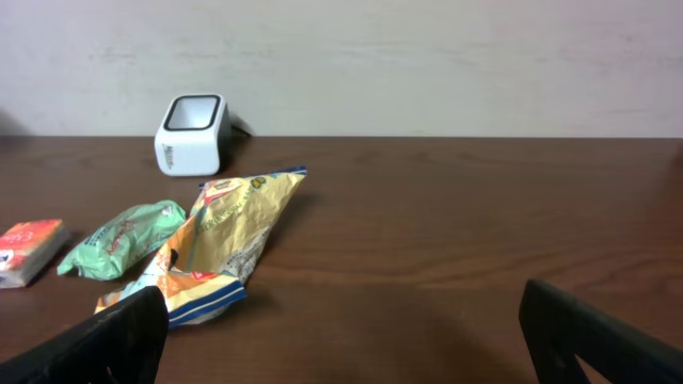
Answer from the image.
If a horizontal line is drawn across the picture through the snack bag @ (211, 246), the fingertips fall below it.
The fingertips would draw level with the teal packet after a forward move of 0.227 metres.
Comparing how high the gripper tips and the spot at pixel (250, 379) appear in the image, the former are higher.
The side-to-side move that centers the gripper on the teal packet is 0.200 metres to the left.
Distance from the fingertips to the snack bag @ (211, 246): 0.258 metres.
